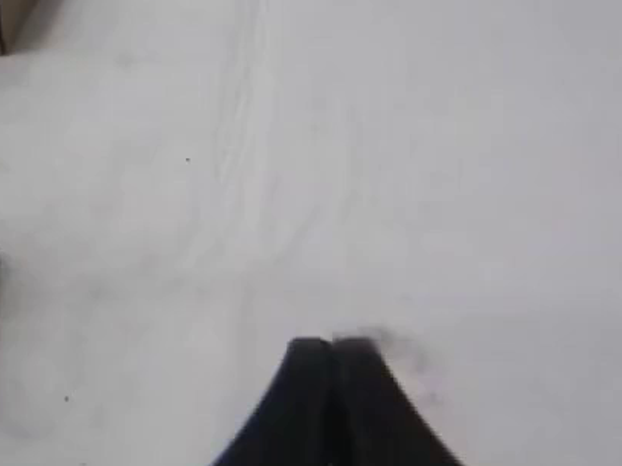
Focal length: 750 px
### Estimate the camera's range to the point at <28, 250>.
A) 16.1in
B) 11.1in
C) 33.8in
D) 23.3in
B)

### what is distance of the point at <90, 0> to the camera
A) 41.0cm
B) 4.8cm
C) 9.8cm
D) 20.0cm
A)

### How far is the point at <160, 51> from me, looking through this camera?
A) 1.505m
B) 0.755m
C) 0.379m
C)

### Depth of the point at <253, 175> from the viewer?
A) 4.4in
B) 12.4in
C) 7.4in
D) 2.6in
B)

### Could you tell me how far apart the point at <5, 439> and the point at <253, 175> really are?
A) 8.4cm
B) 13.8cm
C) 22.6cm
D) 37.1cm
B)

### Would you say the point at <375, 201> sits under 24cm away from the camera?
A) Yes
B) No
B)

